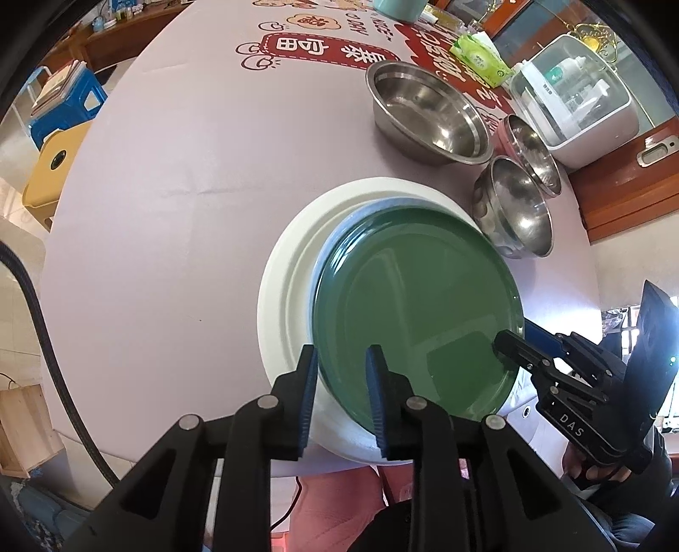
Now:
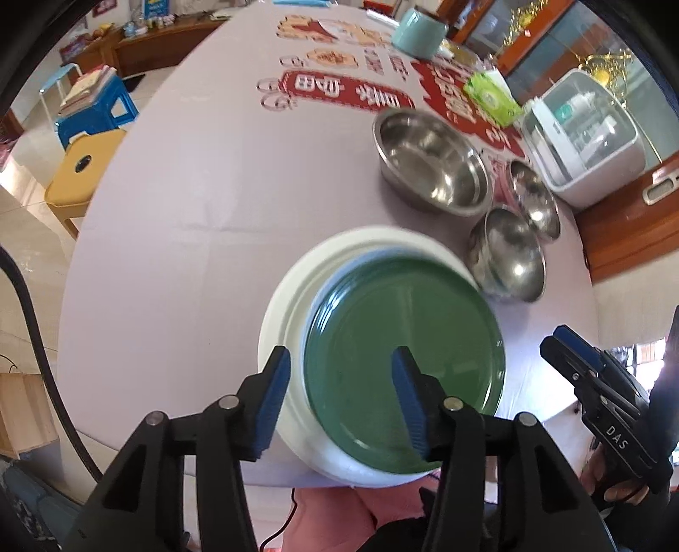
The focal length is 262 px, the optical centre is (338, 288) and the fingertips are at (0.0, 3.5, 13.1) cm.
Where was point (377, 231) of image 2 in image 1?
[379, 182]
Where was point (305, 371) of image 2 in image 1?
[314, 341]
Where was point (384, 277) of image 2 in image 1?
[392, 230]
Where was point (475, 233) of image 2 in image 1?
[480, 185]
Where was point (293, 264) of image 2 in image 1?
[290, 220]
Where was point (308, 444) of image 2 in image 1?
[322, 424]
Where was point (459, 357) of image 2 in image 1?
[477, 313]
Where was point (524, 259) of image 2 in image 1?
[530, 213]
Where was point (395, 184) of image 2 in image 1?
[392, 135]
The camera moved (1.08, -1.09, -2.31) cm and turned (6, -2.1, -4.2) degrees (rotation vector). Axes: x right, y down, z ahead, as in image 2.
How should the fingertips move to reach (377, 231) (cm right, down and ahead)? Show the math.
Same point in image 1: (379, 182)
Lens distortion: too large to triangulate
Estimated depth: about 22.2 cm
Right of the camera = (x - centre x) * depth / focal length = (377 - 338) * 22.2 / 262 = 3.3 cm
Down from the camera = (y - centre y) * depth / focal length = (231 - 288) * 22.2 / 262 = -4.8 cm
From the fingertips = (right, down, depth) - fingertips = (3.3, -4.8, 22.2) - (0.0, 3.5, 13.1) = (3.3, -8.3, 9.1) cm
Would closing now pinch that exact spot? no
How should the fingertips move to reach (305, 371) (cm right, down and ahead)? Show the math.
Same point in image 1: (314, 341)
Lens distortion: too large to triangulate
Estimated depth: about 16.6 cm
Right of the camera: about -2.2 cm
Down from the camera: about 5.5 cm
From the fingertips = (right, down, depth) - fingertips = (-2.2, 5.5, 16.6) - (0.0, 3.5, 13.1) = (-2.2, 2.0, 3.5) cm
Would closing now pinch that exact spot? no
